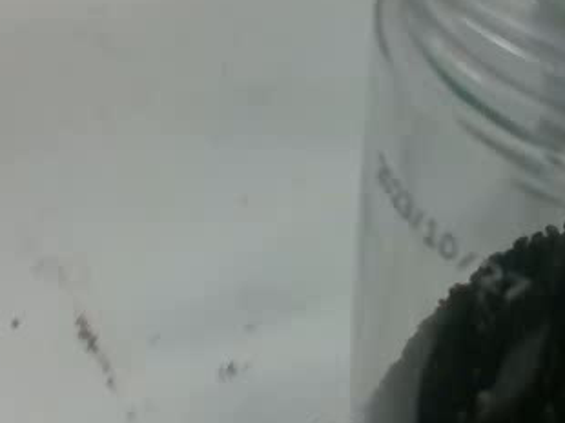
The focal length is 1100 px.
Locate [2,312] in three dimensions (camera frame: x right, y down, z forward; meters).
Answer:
(-0.108, 0.039, 0.430)

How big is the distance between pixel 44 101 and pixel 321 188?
0.15 meters

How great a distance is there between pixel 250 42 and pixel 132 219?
10.9cm

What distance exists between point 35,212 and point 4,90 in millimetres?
88

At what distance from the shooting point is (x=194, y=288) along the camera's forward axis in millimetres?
414

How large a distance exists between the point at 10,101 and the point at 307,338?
21.2 centimetres

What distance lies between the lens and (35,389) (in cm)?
40.0

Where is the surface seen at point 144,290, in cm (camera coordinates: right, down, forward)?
(-5.2, 3.0, 41.9)

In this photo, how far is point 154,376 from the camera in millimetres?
391

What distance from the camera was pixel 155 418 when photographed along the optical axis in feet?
1.24

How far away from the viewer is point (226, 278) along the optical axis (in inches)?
16.29

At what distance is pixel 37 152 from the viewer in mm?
490

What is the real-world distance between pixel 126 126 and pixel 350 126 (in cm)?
10.2

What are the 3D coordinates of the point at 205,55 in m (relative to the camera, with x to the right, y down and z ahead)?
(-0.035, -0.071, 0.507)

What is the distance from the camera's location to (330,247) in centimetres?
41.2

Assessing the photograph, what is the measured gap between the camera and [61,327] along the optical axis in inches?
16.44

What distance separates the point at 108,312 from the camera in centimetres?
41.7
